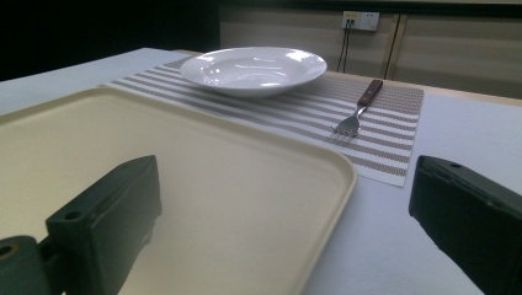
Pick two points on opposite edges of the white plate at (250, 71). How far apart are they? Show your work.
Actual span ≈ 19.3 cm
Edge pixels: (181, 72), (324, 72)
Apparent span = 324 − 181 = 143 px
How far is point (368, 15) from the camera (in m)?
1.308
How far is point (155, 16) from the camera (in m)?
1.037
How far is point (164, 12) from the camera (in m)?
1.071
